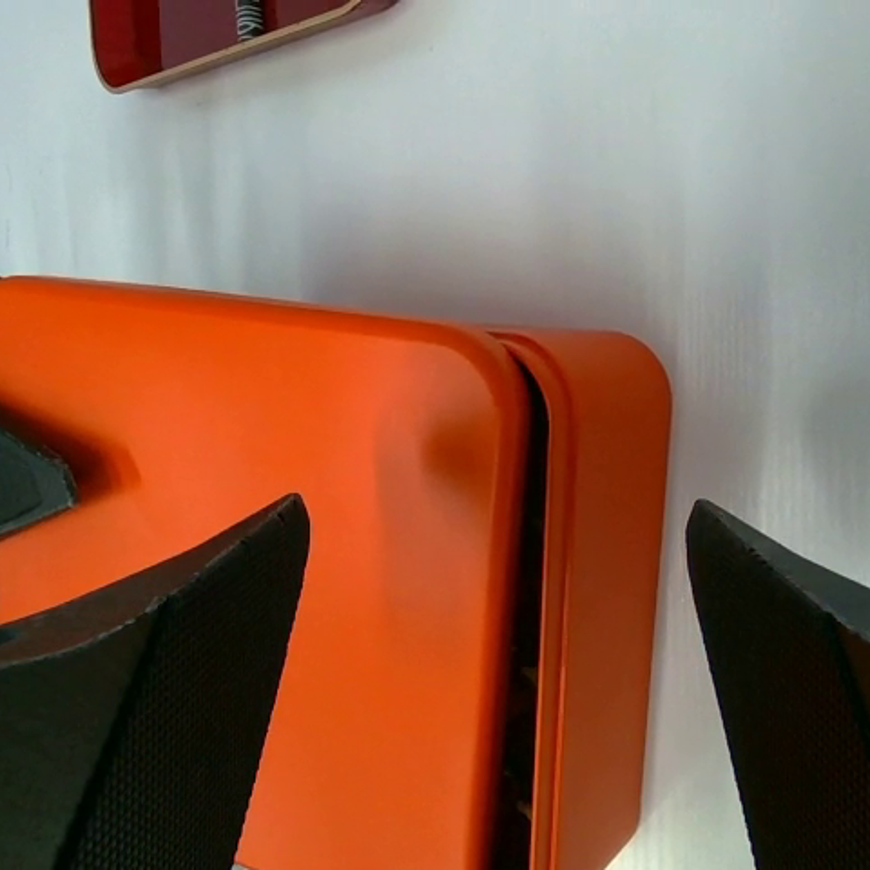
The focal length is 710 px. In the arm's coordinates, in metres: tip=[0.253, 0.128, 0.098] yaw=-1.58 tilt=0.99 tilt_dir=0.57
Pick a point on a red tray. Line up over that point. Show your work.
Red tray: pixel (149, 44)
Spot straight below the gripper: (569, 501)
Gap right in the image ≈ -0.303 m
Gap up in the image ≈ 0.200 m
Image right, in the arm's axes = (cos(yaw), sin(yaw)) = (cos(-1.58), sin(-1.58)) = (-0.009, -1.000)
Image up, in the arm's axes = (-sin(yaw), cos(yaw)) = (1.000, -0.009)
Move = gap right × image right + gap up × image up = -0.303 × (-0.009, -1.000) + 0.200 × (1.000, -0.009) = (0.203, 0.301) m
New position = tip + move = (0.253, 0.128) + (0.203, 0.301) = (0.456, 0.429) m
Length of the move = √(0.203² + 0.301²) = 0.363 m
Lined up before the move (within 0.02 m)? 0.363 ≥ 0.02, so no
